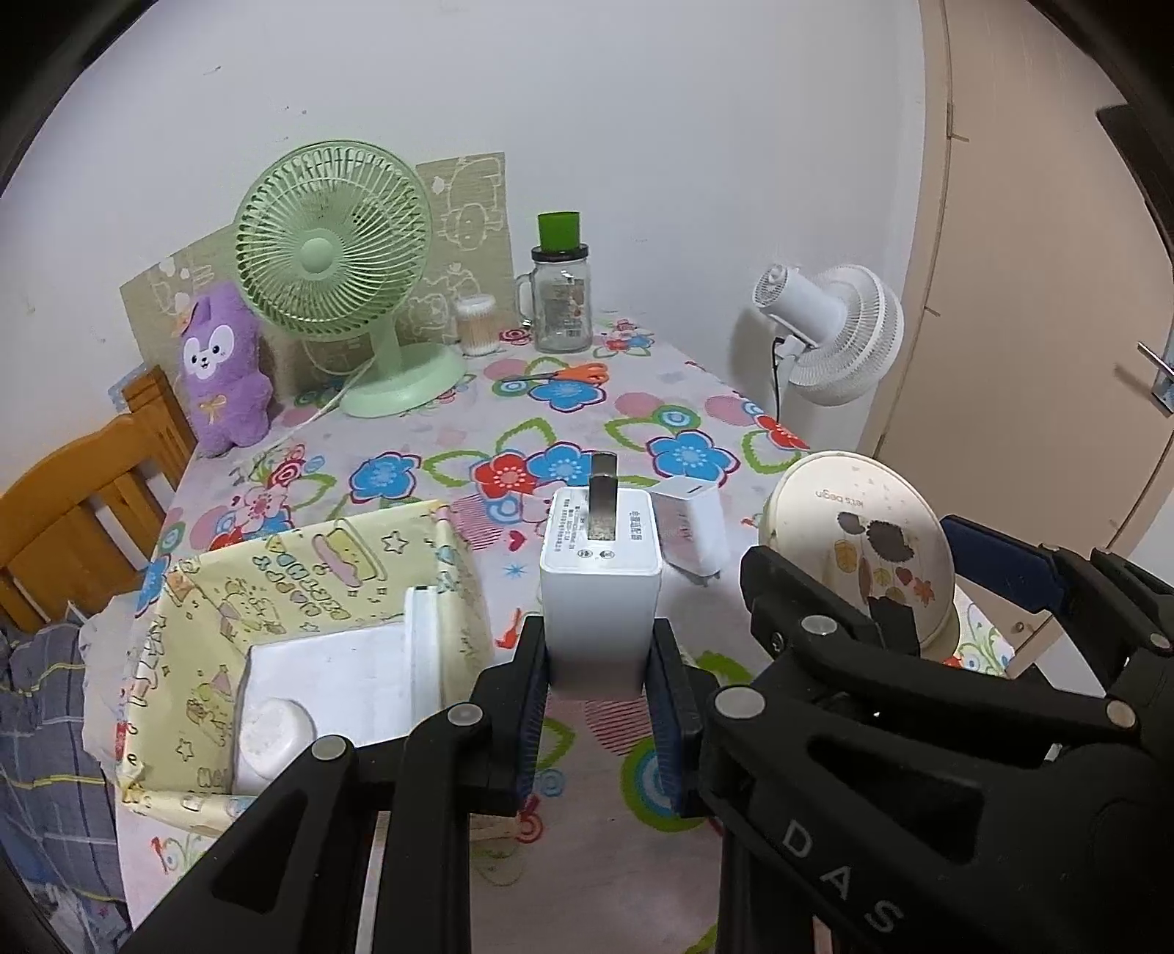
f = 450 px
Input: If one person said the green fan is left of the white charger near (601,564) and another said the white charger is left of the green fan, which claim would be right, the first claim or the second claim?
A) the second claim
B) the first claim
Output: B)
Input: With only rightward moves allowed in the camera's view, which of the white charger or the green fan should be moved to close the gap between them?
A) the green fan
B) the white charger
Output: A)
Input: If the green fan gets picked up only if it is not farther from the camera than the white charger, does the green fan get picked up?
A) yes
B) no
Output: B)
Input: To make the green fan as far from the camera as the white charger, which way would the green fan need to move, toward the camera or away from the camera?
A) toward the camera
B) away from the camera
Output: A)
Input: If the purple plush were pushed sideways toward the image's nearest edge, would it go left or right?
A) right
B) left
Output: B)
